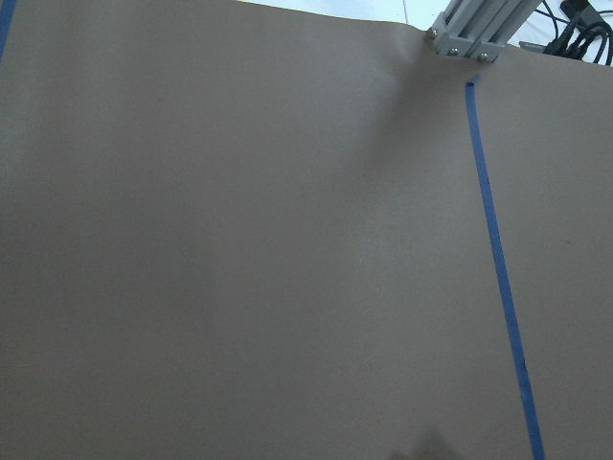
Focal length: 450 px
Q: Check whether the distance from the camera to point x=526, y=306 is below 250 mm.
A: Nope.
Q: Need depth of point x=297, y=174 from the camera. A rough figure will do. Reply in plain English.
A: Measured from the camera, point x=297, y=174 is 351 mm away.
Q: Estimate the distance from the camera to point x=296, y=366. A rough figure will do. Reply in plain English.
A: The camera's distance to point x=296, y=366 comes out to 298 mm.
